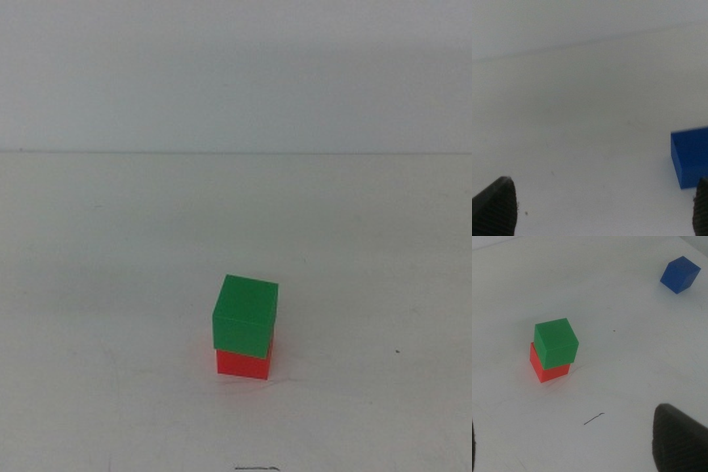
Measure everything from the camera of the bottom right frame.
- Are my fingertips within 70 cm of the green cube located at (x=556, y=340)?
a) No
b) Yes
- b
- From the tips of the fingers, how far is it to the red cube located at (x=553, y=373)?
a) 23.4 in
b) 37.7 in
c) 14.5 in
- c
